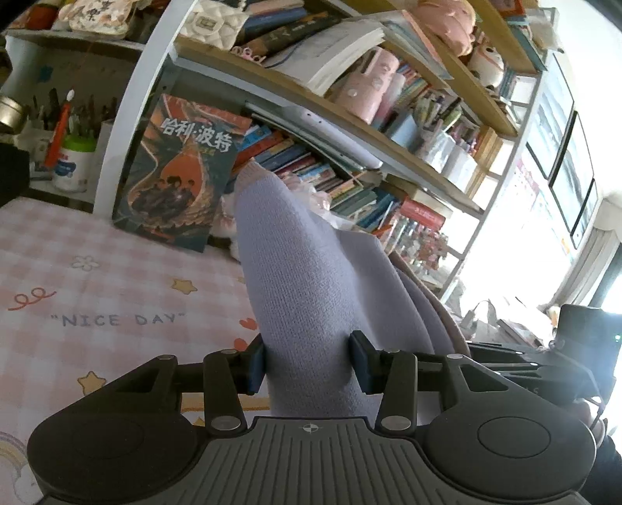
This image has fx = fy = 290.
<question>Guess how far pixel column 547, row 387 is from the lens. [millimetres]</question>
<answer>approx. 132 mm</answer>
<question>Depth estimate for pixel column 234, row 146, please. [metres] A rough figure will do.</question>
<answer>approx. 0.43 m</answer>
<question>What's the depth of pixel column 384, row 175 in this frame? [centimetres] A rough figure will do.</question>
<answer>approx. 84 cm</answer>
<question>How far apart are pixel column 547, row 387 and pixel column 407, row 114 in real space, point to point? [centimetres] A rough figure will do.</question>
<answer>approx. 57 cm</answer>
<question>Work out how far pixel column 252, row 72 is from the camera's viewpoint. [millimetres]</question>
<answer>approx. 410 mm</answer>
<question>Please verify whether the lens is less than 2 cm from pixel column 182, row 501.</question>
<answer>no</answer>
